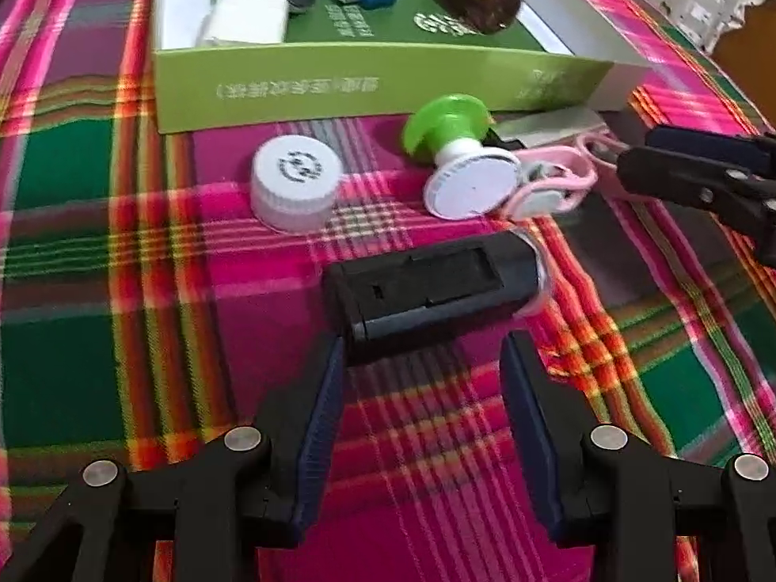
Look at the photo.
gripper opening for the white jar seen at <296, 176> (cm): 3
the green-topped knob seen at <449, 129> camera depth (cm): 17
